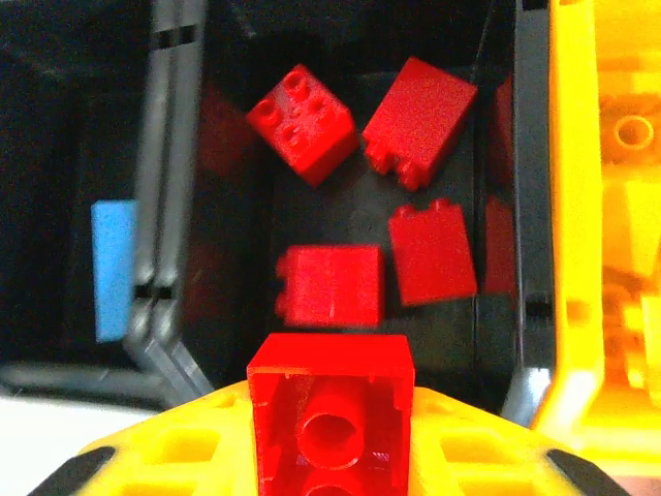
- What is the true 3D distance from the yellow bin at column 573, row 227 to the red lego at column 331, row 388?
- 7.8 centimetres
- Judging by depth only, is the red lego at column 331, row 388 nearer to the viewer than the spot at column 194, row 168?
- Yes
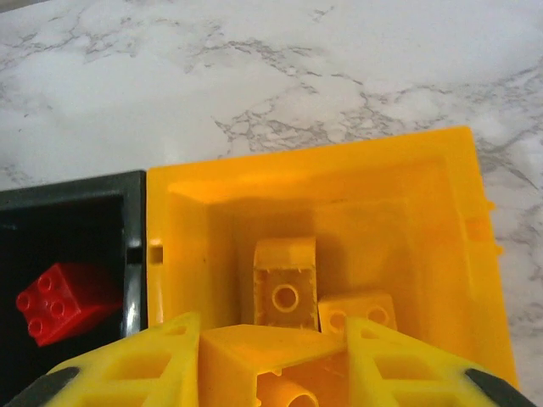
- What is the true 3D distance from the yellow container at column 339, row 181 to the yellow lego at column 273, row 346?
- 7.5 centimetres
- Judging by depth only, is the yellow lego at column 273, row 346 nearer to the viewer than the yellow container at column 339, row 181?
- Yes
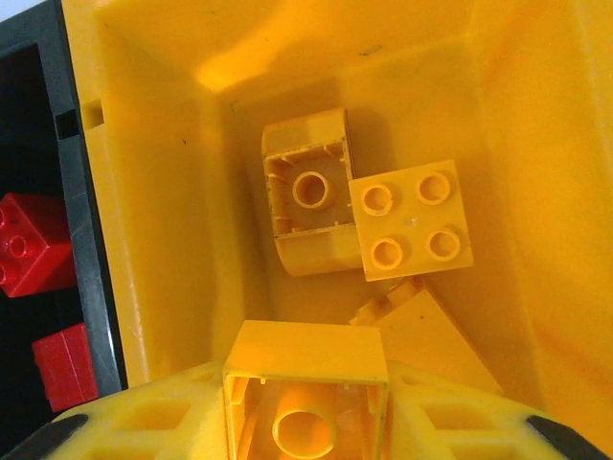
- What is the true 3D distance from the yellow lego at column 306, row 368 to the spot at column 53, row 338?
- 13.7 centimetres
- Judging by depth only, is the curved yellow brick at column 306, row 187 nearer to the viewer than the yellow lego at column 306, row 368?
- No
